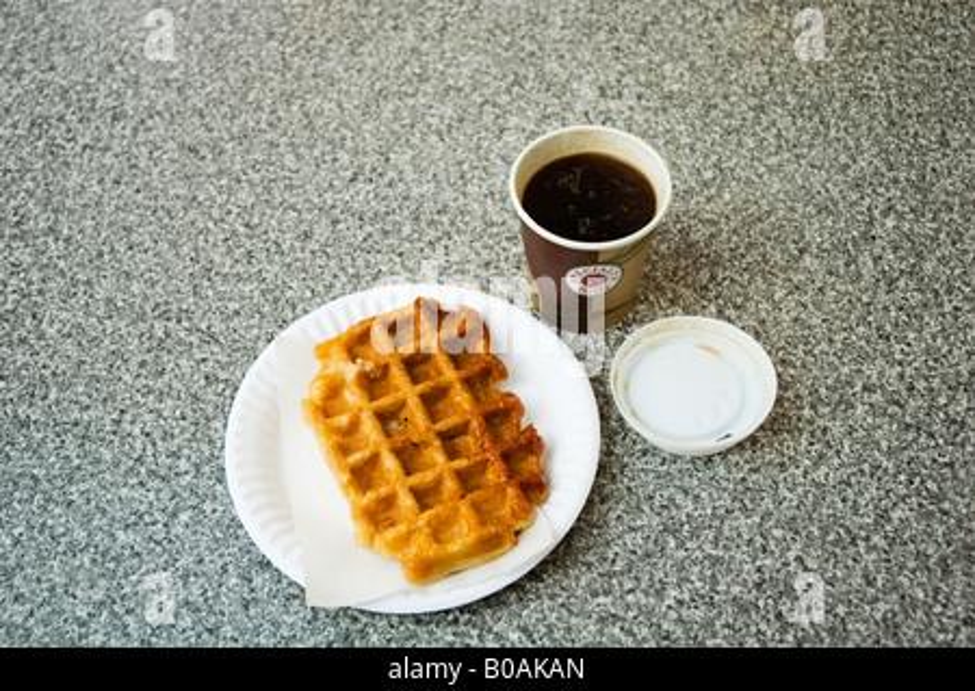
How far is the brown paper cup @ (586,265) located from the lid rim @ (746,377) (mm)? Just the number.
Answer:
106
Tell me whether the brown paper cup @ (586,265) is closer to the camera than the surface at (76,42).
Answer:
yes
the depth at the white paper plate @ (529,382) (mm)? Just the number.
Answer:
715
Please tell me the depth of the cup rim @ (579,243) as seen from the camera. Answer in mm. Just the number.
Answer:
663
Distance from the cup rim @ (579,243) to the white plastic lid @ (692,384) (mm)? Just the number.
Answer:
103
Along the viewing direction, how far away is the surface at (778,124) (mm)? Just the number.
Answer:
811
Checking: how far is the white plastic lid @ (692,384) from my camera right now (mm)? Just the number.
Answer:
711
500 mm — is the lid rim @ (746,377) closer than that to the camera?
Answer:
no
